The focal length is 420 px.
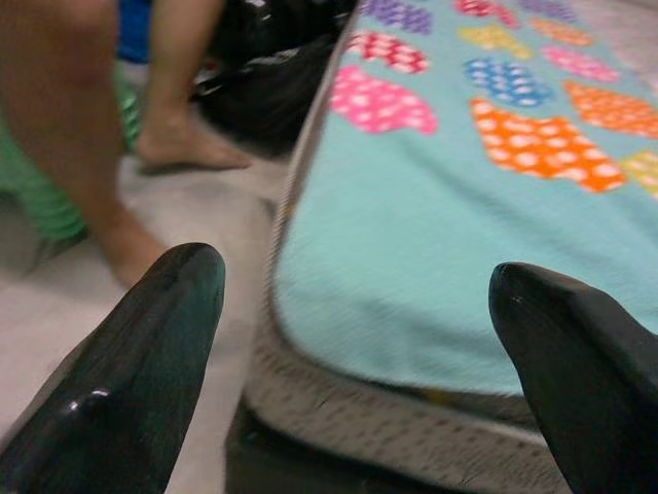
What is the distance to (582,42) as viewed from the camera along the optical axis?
813mm

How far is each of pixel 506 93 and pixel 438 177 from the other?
26.6 centimetres

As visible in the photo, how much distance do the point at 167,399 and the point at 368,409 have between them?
0.26 meters

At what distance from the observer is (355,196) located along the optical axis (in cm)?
31.8

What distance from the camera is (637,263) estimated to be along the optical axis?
32.7 cm

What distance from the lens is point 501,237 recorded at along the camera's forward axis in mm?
319

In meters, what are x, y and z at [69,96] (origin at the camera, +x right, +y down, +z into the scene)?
(-0.270, -0.152, 0.425)

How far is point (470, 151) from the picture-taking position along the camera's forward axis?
0.41 meters

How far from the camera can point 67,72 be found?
1.319 feet

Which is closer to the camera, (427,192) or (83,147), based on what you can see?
(427,192)

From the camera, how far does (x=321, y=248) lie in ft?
0.89

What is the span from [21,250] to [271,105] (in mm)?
563

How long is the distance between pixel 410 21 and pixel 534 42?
238 millimetres

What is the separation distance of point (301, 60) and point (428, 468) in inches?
31.29

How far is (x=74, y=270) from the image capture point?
75.7 centimetres

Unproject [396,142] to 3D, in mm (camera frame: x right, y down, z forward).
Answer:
(57, -96, 389)

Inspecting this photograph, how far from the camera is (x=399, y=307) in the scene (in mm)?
253

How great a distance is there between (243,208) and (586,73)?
66.7 centimetres

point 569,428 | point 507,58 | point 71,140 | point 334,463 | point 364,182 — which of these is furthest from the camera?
point 507,58

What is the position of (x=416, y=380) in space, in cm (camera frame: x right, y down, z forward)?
(4.9, 8.0, 24.9)

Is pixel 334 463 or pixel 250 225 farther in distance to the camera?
pixel 250 225

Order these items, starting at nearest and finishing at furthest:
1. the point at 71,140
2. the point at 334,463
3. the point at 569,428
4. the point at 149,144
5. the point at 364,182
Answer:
the point at 569,428 < the point at 364,182 < the point at 334,463 < the point at 71,140 < the point at 149,144
